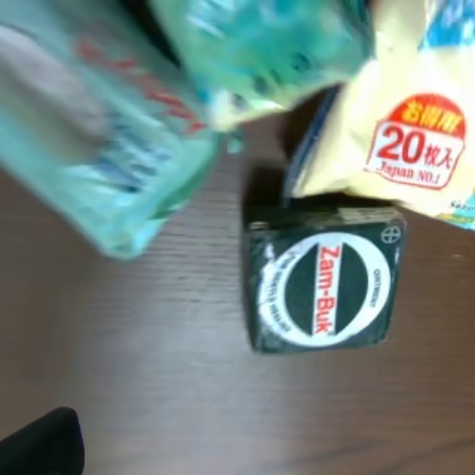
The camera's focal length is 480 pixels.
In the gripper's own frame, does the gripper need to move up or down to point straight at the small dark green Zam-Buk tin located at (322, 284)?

down

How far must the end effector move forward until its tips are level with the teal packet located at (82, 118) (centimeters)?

7.9 centimeters

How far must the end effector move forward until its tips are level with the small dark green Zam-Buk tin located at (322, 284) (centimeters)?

10.3 centimeters

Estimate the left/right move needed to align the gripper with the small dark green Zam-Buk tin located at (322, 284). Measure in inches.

right by 0.7 inches

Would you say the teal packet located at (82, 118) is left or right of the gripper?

left

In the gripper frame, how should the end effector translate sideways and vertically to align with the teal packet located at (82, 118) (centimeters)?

left by 5.9 centimeters, then up by 4.9 centimeters

